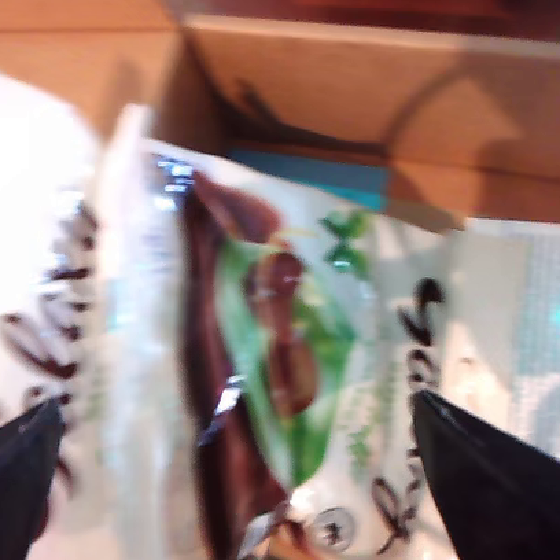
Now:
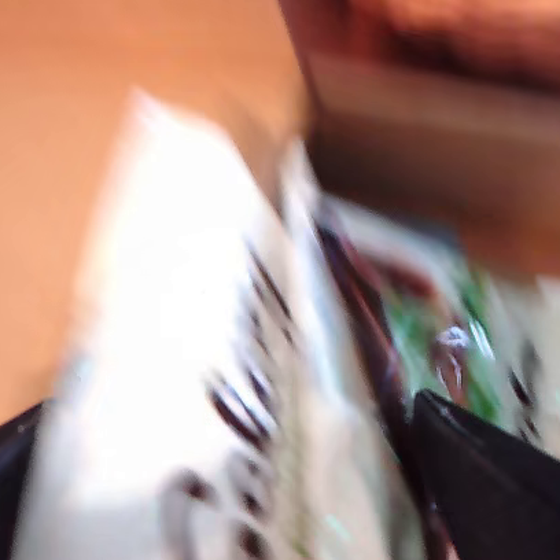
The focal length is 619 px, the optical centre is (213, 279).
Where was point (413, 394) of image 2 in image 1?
[227, 330]
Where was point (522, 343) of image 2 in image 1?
[420, 283]
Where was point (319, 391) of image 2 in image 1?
[121, 328]
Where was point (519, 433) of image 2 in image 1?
[406, 370]
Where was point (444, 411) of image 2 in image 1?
on the gripper
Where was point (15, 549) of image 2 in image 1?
on the gripper
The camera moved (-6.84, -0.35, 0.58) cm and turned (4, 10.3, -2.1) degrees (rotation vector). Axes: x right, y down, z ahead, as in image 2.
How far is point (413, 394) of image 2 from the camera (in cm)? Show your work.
Match in image 1: (227, 330)
Lens distortion: small
Corrected for the turn = (227, 330) rotated by (-4, -10.3, 2.1) degrees = (112, 373)
Shift in x = 112 - 413 = -301 px
Pixels from centre = 112 - 213 = -101 px
Depth = (focal length * move right - pixels from centre * move ahead) / shift = (619 * (-6.84) - (-101) * 0.58) / (-301) = (-4233.96 - (-58.58)) / (-301) = -4175.38 / (-301) = 13.9 cm
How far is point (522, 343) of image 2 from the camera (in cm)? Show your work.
Match in image 1: (420, 283)
Lens distortion: small
Corrected for the turn = (420, 283) rotated by (-4, -10.3, 2.1) degrees = (301, 331)
Shift in x = 301 - 522 = -221 px
Pixels from centre = 301 - 213 = 88 px
Depth = (focal length * move right - pixels from centre * move ahead) / shift = (619 * (-6.84) - 88 * 0.58) / (-221) = (-4233.96 - 51.04) / (-221) = -4285 / (-221) = 19.4 cm
